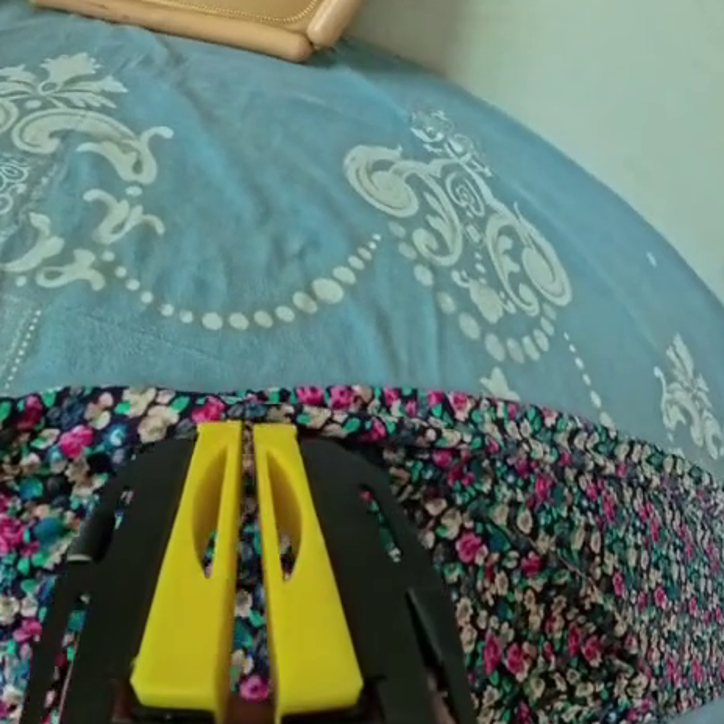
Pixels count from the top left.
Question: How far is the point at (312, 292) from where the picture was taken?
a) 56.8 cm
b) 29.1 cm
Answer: b)

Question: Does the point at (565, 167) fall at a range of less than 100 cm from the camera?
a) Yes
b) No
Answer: a)

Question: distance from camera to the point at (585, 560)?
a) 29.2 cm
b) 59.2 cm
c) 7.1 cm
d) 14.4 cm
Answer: a)

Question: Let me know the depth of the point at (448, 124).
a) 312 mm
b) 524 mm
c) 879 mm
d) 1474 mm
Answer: b)

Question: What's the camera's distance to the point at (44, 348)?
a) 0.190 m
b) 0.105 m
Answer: a)

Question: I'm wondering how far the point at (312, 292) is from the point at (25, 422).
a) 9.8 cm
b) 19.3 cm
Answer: b)

